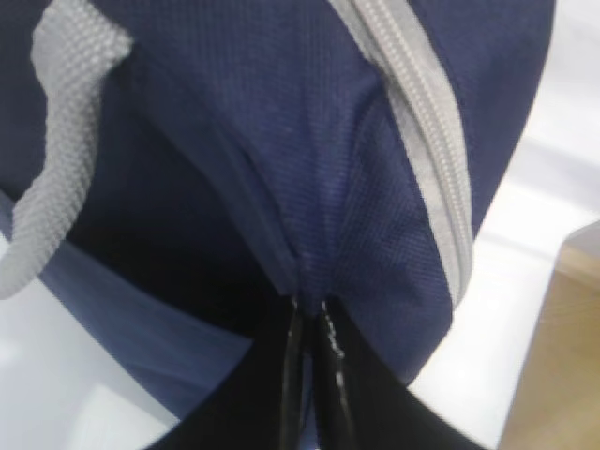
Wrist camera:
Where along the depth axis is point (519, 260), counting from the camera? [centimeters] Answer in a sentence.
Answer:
Point (519, 260) has a depth from the camera of 26.7 cm.
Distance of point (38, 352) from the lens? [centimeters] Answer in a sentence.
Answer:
The distance from the camera to point (38, 352) is 21.7 cm.
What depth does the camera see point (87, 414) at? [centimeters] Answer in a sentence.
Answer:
The distance between the lens and point (87, 414) is 20.8 cm.
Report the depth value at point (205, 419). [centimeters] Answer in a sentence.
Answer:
Point (205, 419) has a depth from the camera of 6.8 cm.
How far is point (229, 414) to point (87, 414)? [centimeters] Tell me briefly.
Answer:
Straight-line distance, point (229, 414) to point (87, 414): 17.4 cm.
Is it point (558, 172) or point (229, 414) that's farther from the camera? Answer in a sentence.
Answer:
In terms of distance to the camera, between point (558, 172) and point (229, 414) the larger belongs to point (558, 172).
